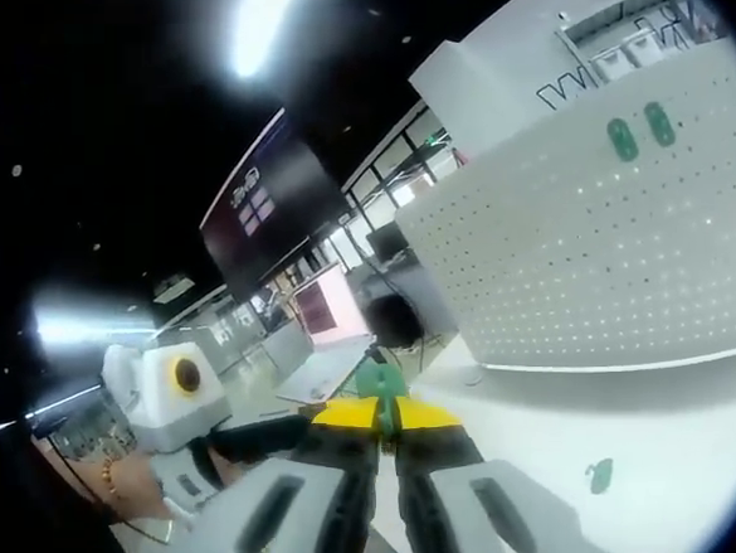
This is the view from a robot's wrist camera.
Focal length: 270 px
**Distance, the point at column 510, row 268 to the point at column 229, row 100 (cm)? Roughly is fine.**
247 cm

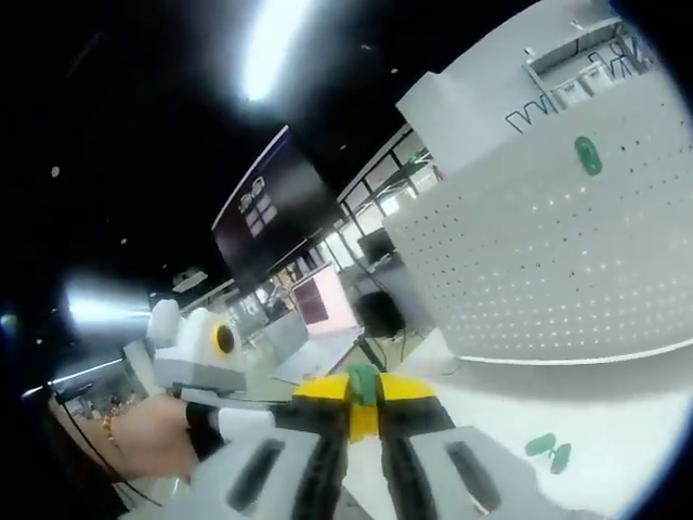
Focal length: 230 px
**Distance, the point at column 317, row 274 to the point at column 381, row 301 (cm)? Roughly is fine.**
193 cm

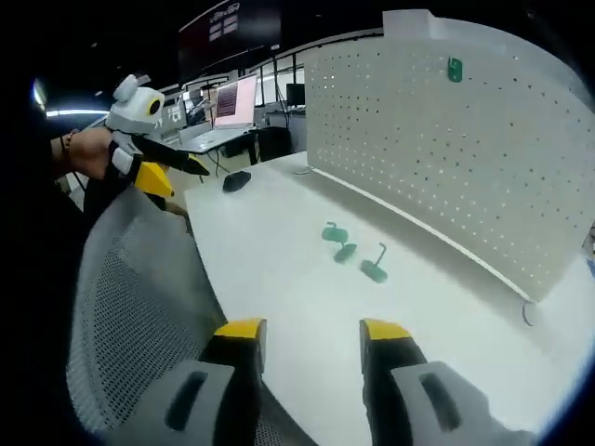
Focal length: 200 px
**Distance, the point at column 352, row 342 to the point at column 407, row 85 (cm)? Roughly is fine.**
41 cm

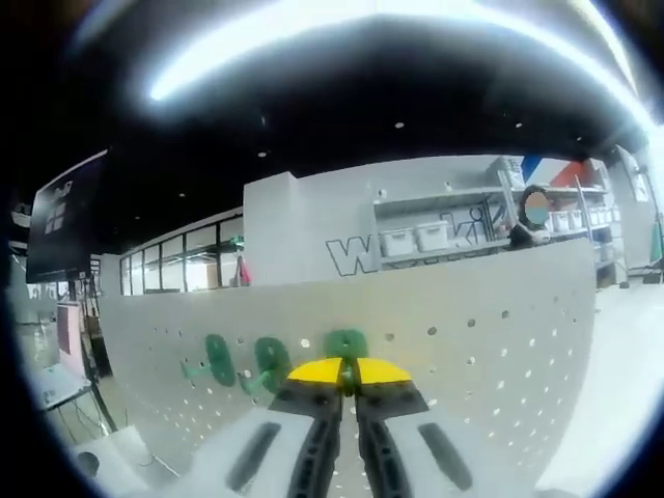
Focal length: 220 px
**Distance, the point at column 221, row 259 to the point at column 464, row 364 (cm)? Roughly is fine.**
428 cm

